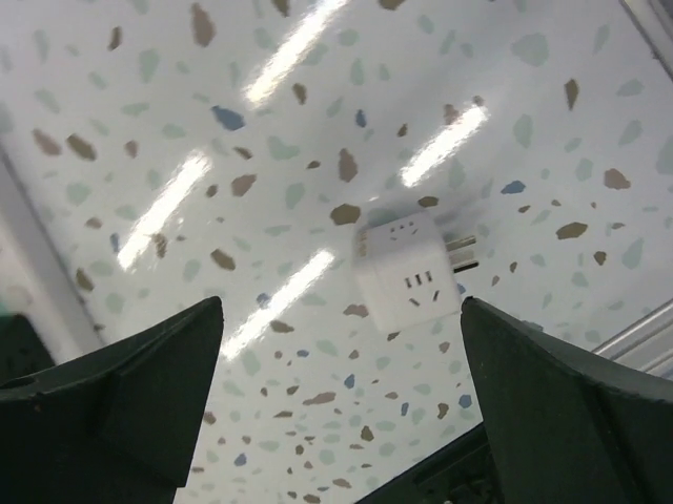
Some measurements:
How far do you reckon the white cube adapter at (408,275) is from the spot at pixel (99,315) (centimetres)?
approx. 25.5 cm

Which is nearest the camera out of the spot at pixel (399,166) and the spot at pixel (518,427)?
the spot at pixel (518,427)

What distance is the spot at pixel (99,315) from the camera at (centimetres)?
approx. 33.3 cm

